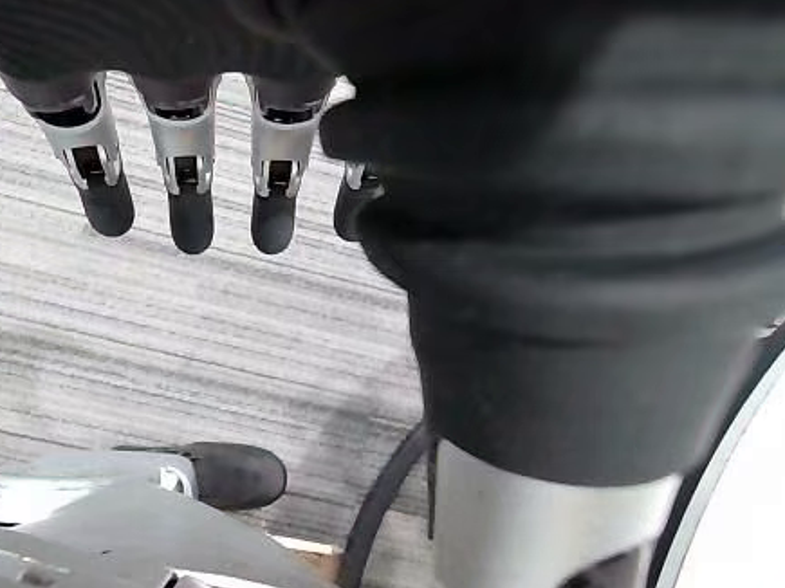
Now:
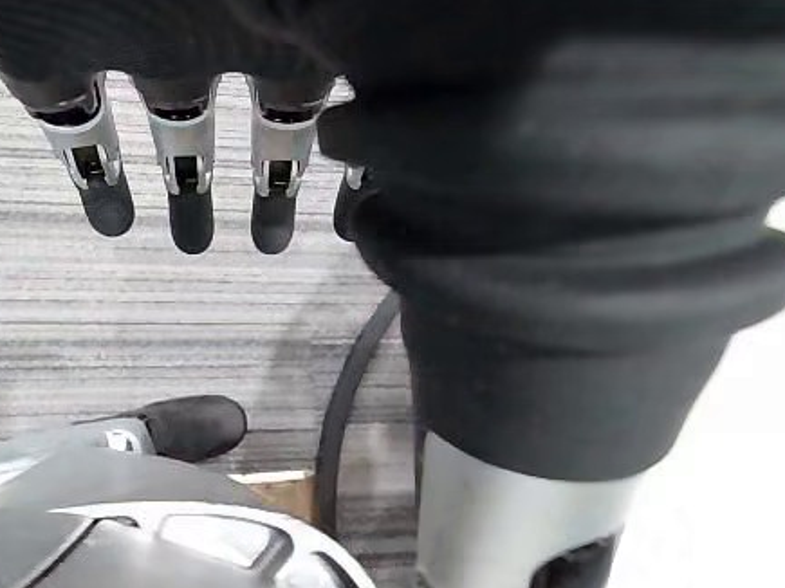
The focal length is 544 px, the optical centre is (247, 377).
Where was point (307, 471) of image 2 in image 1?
[336, 547]
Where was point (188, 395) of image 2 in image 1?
[235, 442]
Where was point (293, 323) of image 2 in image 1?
[353, 395]
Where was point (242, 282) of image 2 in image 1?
[312, 344]
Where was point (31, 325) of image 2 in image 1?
[104, 341]
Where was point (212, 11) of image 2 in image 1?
on the gripper
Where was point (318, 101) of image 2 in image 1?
on the gripper
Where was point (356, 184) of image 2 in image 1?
on the gripper
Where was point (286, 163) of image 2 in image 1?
on the gripper
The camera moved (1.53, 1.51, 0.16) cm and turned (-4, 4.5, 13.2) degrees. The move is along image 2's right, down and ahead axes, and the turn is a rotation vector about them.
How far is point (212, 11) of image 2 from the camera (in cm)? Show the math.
Same point in image 1: it moves with the camera, so can't triangulate
Depth by eye ~ 7.5 cm
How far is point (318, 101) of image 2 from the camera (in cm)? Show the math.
Same point in image 1: it moves with the camera, so can't triangulate
Depth by eye ~ 14.1 cm
